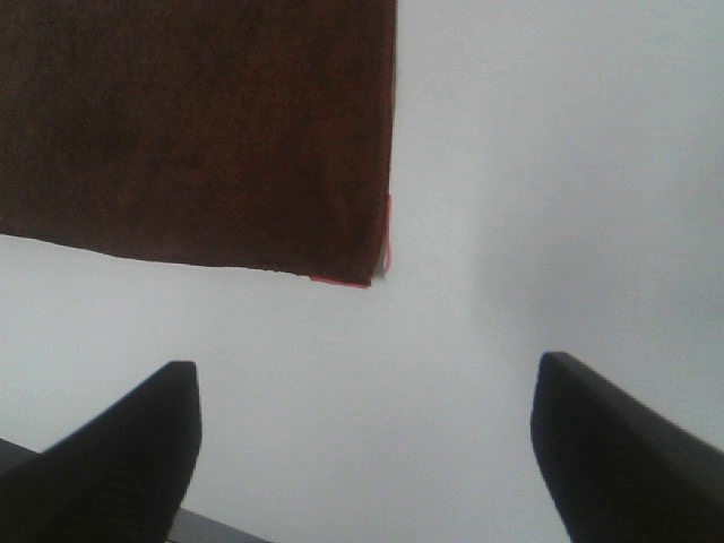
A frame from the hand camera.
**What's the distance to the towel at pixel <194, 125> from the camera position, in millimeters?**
The towel at pixel <194, 125> sits about 270 mm away.

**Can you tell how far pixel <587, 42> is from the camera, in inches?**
The camera is 7.9 in from pixel <587, 42>.

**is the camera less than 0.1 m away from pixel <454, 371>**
No.

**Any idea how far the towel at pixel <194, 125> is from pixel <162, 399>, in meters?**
Best guess: 0.196 m.

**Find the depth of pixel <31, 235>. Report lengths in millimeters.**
Roughly 321 mm.

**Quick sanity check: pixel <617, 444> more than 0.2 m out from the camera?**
No.

